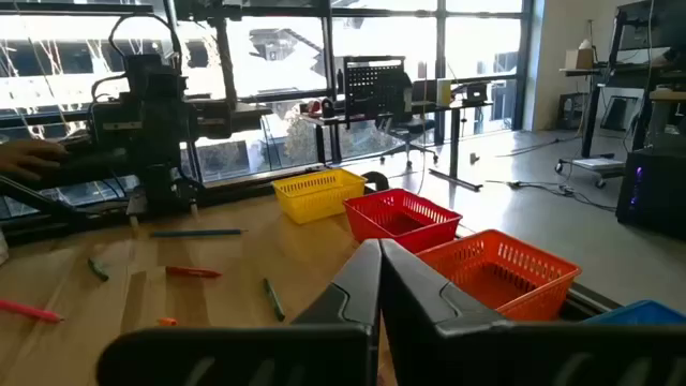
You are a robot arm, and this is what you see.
Should a planner that only sees the right half of the picture be able to grasp the blue bin at x=646, y=312?
yes
To get the blue bin at x=646, y=312 out of the picture by the shortest sideways route, do I slide it right or left?
right
